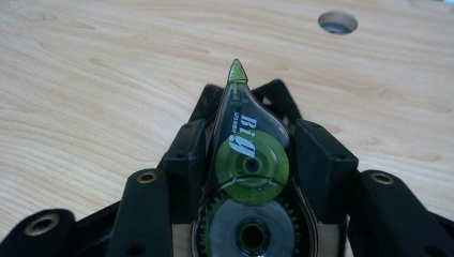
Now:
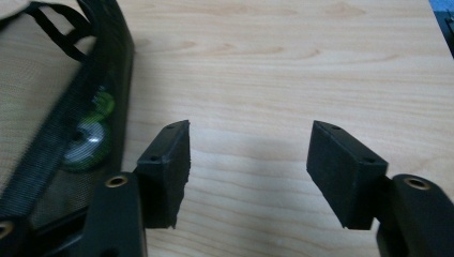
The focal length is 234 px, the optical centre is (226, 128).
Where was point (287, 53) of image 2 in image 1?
[445, 164]
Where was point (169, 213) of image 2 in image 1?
on the gripper
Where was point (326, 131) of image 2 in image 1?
on the gripper
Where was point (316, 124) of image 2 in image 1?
on the gripper
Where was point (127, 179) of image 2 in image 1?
on the gripper
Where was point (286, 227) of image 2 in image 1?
out of view
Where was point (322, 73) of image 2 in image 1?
out of view
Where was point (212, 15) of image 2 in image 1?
[352, 95]
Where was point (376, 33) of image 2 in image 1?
out of view
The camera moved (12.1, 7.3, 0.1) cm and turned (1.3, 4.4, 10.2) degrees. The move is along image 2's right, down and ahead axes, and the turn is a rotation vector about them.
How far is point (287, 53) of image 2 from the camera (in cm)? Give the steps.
In image 1: (445, 164)
Lens distortion: small
With the camera's turn undone = (445, 164) rotated by (-1.3, -4.4, -10.2) degrees = (417, 132)
Shift in x = 417 - 287 = 130 px
Pixels from centre = 417 - 226 = 191 px
Depth = (focal length · move right - pixels from centre · move ahead) / shift = (234 · 12.1 - 191 · 0.1) / 130 = (2831.4 - 19.1) / 130 = 2812.3 / 130 = 21.6 cm
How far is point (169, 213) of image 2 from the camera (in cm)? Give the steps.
In image 1: it moves with the camera, so can't triangulate
Depth by eye ≈ 7.6 cm
